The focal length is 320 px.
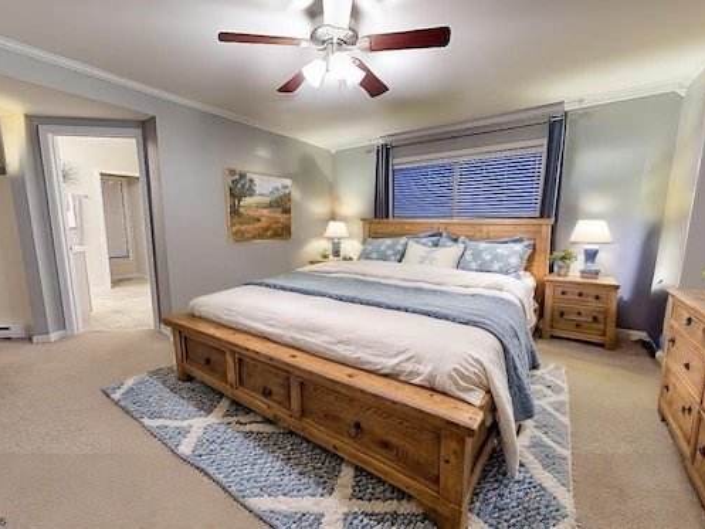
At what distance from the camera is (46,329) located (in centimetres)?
309

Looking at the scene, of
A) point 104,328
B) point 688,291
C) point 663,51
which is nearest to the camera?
point 688,291

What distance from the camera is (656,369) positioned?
2.71m

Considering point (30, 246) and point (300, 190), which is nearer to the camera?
point (30, 246)

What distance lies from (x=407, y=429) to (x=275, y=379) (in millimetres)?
798

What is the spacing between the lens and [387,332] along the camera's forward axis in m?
1.57

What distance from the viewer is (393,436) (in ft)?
4.56

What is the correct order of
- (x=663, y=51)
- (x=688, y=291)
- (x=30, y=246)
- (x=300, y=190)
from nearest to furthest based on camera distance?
(x=688, y=291) → (x=663, y=51) → (x=30, y=246) → (x=300, y=190)

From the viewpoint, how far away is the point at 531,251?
3.44m

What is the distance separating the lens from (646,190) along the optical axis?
3.14 m

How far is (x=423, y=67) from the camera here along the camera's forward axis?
2.55m

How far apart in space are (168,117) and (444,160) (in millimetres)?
3177

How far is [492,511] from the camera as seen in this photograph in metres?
1.37

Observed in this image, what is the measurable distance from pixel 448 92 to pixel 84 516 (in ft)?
12.5

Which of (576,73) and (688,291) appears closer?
(688,291)

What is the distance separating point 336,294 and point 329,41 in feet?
5.12

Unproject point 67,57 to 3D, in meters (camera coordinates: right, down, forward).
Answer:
(-2.16, -1.56, 2.30)

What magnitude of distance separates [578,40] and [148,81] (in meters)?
3.36

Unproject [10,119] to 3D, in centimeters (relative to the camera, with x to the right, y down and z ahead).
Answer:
(-326, -137, 286)

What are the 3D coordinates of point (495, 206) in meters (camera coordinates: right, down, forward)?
(1.68, -0.69, 3.86)

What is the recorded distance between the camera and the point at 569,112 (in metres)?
3.37

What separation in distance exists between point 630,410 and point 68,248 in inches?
199

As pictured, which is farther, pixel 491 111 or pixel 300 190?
pixel 300 190
